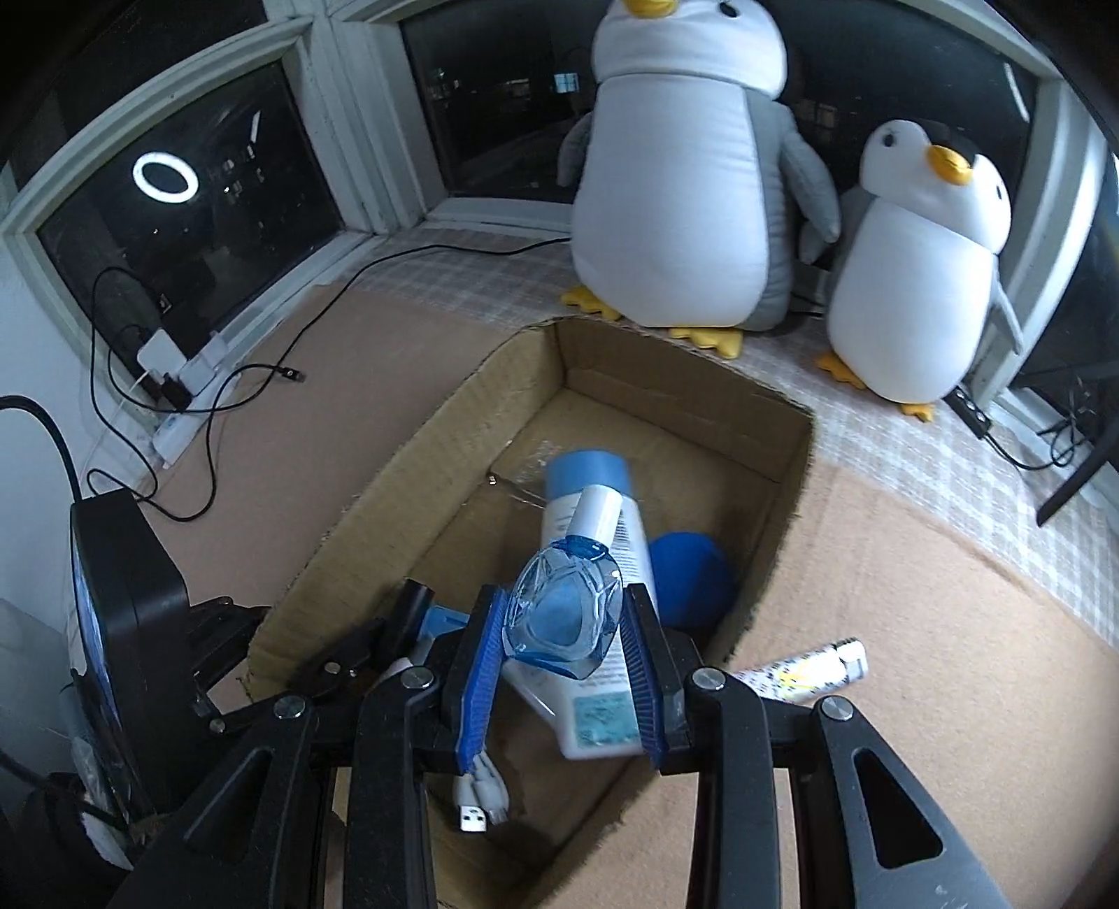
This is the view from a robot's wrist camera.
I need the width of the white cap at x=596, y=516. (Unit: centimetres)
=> 1.4
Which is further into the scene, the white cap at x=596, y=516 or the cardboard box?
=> cardboard box
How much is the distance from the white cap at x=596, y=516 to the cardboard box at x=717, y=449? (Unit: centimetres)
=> 14.1
